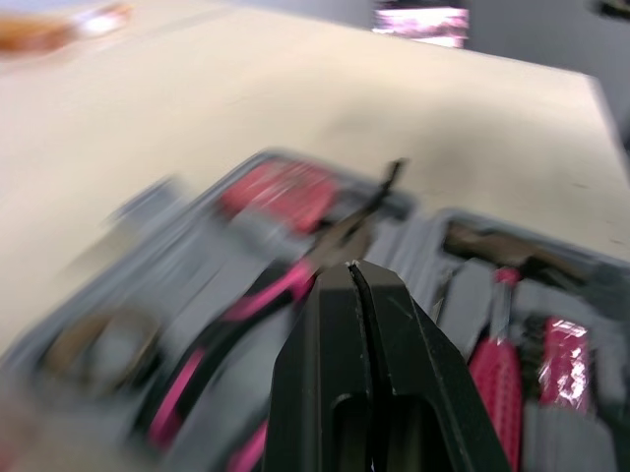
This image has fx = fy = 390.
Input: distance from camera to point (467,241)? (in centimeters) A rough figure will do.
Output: I'd estimate 22cm.
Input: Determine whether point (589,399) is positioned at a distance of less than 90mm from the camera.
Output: Nope
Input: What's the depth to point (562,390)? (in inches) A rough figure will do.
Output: The camera is 6in from point (562,390).
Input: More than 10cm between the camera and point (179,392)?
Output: Yep
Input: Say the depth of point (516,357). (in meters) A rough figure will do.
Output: Point (516,357) sits about 0.16m away.
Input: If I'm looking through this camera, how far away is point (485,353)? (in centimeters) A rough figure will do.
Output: It's 16cm away.
